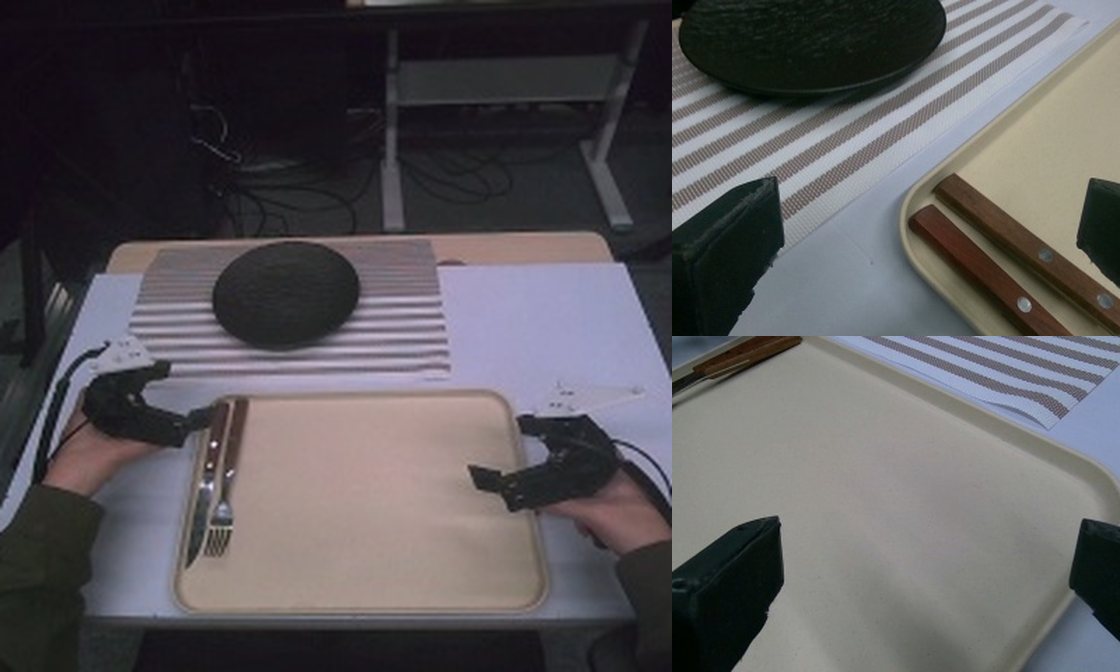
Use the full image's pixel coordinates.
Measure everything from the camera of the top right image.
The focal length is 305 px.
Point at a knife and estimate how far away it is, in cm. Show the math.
Location: (987, 276)
Edge pixels: (981, 287), (1001, 267)
Span in the image = √((1001 − 981)² + (287 − 267)²) = 28 px
Physical span ≈ 1.3 cm
Distance = focal length × physical span / span in the image = 305 × 1.3 / 28 = 14.2 cm
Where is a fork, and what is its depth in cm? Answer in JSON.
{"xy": [1034, 251], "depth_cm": 13.9}
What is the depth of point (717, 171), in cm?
17.7
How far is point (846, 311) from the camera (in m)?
0.134
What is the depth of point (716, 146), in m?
0.188
